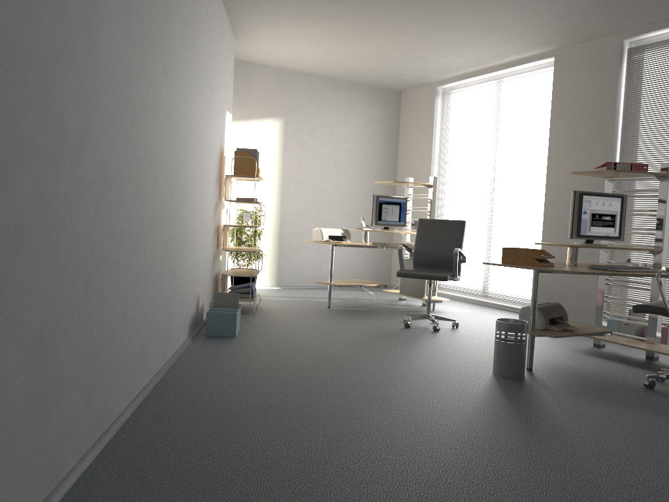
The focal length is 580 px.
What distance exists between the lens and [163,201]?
3392 mm

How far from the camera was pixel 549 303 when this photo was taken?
14.7ft

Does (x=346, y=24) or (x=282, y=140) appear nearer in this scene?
(x=346, y=24)

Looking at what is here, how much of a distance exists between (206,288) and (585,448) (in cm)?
357

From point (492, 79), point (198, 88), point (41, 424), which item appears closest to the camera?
point (41, 424)

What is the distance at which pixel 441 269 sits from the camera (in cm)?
577

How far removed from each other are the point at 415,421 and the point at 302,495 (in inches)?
38.4

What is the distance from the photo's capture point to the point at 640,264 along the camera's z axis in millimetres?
4592

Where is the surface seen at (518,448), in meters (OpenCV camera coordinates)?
(0.83, 0.89, 2.62)

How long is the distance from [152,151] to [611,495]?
2.65 m

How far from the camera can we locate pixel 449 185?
8.19 meters

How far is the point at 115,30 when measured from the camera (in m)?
2.39

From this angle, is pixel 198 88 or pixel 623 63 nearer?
pixel 198 88

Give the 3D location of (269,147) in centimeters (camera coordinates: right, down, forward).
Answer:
(-88, -140, 781)

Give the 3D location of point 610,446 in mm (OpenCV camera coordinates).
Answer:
(1285, 911, 2697)

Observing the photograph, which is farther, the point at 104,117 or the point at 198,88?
the point at 198,88

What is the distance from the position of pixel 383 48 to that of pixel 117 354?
5.20 metres

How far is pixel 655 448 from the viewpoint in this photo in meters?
2.71

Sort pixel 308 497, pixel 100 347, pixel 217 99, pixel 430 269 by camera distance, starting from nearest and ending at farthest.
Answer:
pixel 308 497
pixel 100 347
pixel 217 99
pixel 430 269

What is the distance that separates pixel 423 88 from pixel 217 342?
547 cm

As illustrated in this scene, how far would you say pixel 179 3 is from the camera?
3.60 m

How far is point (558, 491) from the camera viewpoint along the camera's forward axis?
2.20m

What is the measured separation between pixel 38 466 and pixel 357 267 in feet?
22.9
